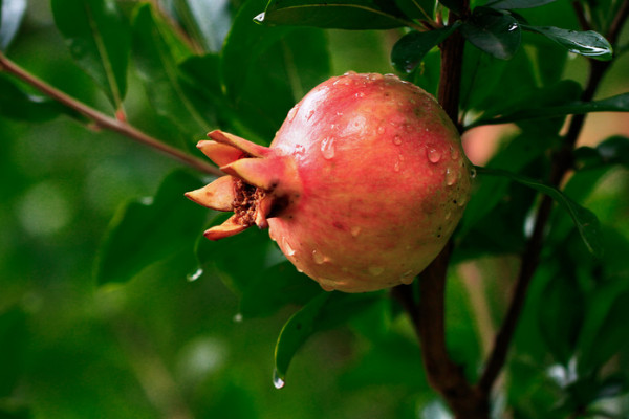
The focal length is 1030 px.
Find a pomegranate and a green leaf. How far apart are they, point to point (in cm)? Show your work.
Pomegranate: pixel (347, 183), depth ≈ 31.9 cm
Green leaf: pixel (567, 204), depth ≈ 34.7 cm
Gap across the image ≈ 7.5 cm
Depth gap = 34.7 - 31.9 = 2.8 cm
Total distance = √(gap across the image² + depth gap²) = √(7.5² + 2.8²) = 8.0 cm
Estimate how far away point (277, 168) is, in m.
0.330
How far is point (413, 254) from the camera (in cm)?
33.0
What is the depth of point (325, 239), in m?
0.326
